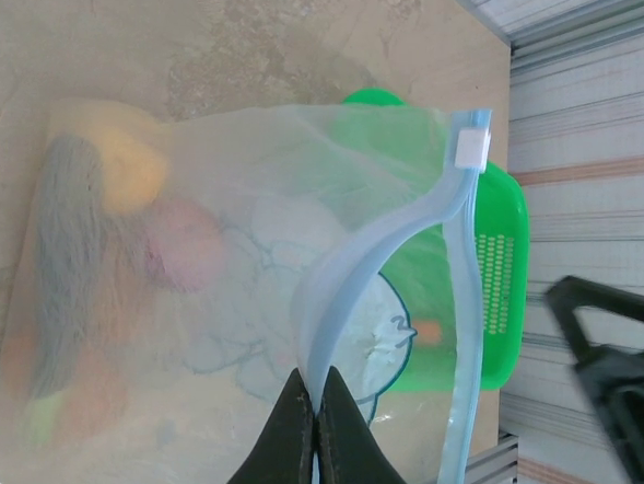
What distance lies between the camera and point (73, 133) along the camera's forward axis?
0.981 feet

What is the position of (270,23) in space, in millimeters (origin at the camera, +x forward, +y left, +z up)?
(420, 51, 217)

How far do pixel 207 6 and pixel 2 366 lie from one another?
0.327 metres

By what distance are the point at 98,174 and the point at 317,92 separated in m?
0.249

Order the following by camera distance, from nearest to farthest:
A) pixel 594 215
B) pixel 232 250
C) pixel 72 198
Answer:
1. pixel 72 198
2. pixel 232 250
3. pixel 594 215

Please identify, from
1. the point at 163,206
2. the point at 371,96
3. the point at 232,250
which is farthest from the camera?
the point at 371,96

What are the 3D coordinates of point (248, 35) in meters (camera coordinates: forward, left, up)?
(0.402, 0.070, 0.197)

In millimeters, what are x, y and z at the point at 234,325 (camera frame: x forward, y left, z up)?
(366, 76, -72)

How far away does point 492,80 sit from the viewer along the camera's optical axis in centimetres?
73.6

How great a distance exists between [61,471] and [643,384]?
34.4 centimetres

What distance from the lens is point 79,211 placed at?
0.972ft

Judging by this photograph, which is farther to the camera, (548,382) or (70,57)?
(548,382)

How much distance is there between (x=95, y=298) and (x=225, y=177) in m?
0.142

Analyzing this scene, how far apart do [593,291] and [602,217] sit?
644 millimetres

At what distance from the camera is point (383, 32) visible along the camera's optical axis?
53.7 cm

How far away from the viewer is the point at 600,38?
2.415 ft

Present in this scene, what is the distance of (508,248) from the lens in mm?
585

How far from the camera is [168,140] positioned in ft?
1.132

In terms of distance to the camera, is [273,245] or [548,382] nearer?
[273,245]

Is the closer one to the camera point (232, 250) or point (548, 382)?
point (232, 250)

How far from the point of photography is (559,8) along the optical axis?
2.403 feet

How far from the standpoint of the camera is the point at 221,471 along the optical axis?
0.358 meters

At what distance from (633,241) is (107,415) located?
764 millimetres
